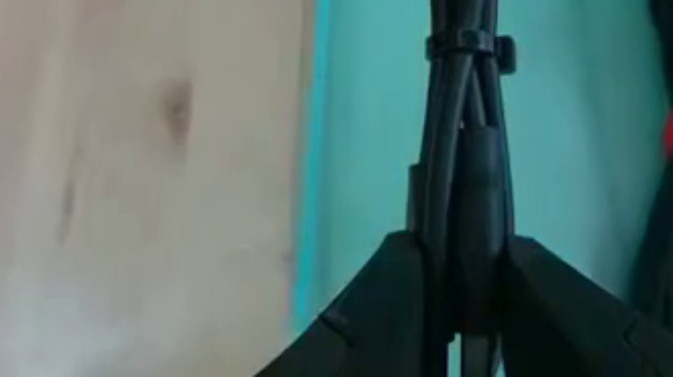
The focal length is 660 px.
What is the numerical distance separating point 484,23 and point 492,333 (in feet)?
0.153

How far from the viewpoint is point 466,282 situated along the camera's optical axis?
95 mm

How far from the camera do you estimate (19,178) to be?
197 mm

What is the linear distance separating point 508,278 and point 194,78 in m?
0.145

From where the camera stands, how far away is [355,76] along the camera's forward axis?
0.216 meters

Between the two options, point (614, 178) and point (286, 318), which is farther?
point (614, 178)

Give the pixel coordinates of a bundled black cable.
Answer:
(461,100)

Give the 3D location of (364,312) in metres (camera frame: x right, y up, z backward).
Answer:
(0.003, -0.014, -0.077)

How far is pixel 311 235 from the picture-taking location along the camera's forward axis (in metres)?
0.201

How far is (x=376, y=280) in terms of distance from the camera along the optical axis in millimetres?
86

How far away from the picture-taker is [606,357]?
65mm

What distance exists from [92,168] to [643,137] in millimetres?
181

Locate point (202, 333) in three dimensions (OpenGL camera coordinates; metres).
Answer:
(-0.037, -0.041, -0.194)

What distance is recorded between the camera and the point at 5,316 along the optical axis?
0.187 m

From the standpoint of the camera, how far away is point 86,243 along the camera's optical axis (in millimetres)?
195

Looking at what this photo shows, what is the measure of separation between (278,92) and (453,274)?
130mm

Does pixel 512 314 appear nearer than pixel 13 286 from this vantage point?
Yes
